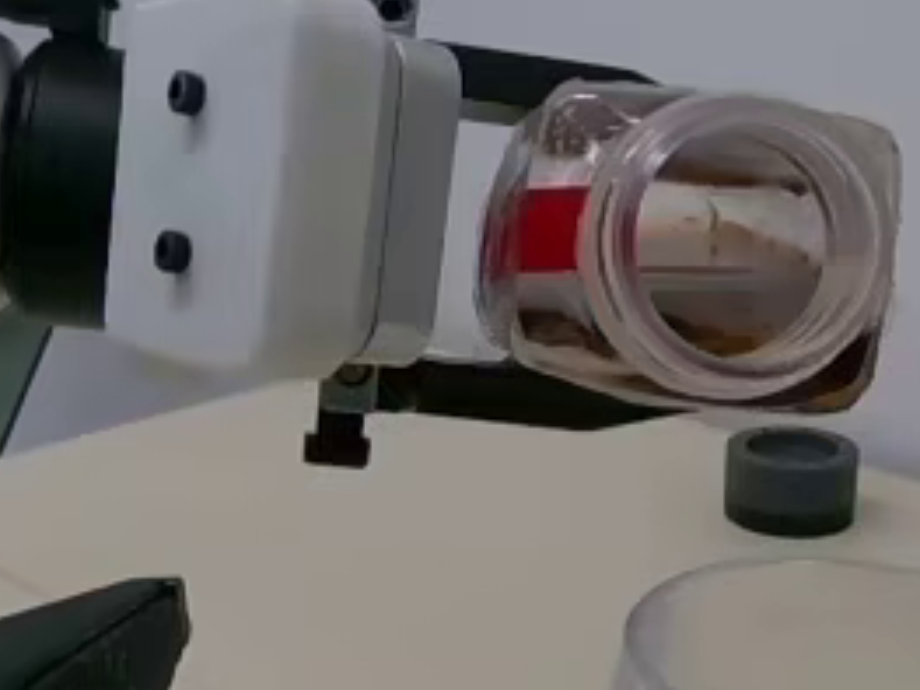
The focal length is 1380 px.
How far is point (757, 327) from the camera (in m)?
0.18
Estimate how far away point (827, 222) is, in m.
0.18
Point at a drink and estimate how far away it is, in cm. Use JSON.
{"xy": [715, 323], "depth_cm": 17.9}
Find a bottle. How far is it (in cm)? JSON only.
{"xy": [687, 253], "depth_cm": 17.6}
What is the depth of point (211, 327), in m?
0.18
